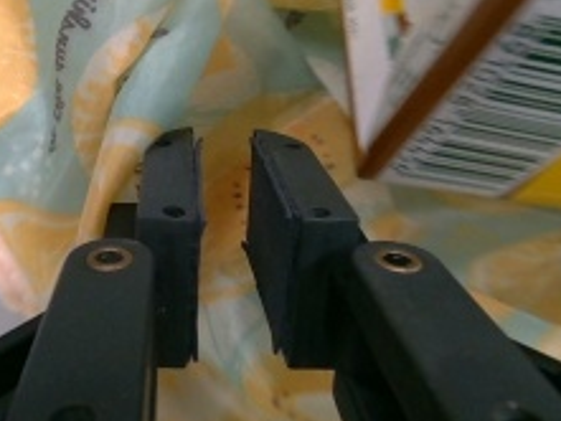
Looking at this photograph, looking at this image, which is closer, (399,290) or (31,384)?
(31,384)

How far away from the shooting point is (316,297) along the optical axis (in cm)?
8.3

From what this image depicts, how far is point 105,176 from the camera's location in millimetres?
92

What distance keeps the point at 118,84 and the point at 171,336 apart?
4.4cm

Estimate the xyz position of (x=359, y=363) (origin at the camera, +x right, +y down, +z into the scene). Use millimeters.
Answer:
(10, 20, 77)

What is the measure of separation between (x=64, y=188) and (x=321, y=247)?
0.050 meters

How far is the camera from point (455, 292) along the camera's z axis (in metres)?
0.073

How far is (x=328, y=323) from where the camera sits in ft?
0.278

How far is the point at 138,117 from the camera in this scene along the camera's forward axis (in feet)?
0.302

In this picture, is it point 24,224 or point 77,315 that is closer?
point 77,315

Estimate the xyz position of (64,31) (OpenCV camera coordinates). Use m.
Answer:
(-0.040, -0.033, 0.095)

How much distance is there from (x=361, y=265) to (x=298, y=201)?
0.014 m

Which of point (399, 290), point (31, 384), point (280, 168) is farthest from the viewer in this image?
point (280, 168)

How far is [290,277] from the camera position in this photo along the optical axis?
0.082m

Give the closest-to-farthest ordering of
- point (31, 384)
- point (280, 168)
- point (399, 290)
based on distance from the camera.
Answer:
point (31, 384)
point (399, 290)
point (280, 168)

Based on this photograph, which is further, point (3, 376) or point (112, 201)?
point (112, 201)

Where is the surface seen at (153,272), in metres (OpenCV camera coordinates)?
(-0.016, 0.008, 0.068)

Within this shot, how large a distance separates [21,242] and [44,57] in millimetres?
36

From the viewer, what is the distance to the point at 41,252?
0.100 m

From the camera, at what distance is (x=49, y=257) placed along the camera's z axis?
0.101 metres

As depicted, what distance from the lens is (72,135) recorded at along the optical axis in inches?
3.76

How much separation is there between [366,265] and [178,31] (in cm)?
5.0

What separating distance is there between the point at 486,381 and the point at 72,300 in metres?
0.044
